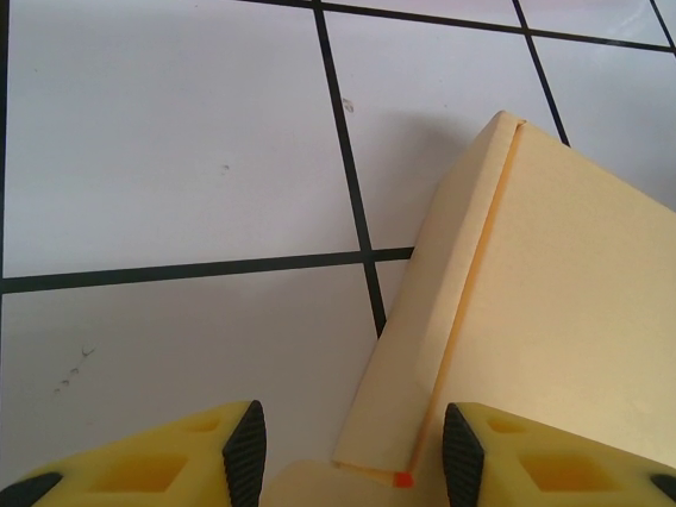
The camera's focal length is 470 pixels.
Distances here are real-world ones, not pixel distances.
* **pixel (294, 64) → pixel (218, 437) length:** 131 millimetres.
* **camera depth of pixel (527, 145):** 131 millimetres.
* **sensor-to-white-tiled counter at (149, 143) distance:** 139 millimetres.
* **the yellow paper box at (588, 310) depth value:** 121 millimetres.
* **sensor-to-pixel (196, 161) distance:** 142 millimetres.
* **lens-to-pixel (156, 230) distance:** 132 millimetres.
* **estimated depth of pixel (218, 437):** 75 millimetres.
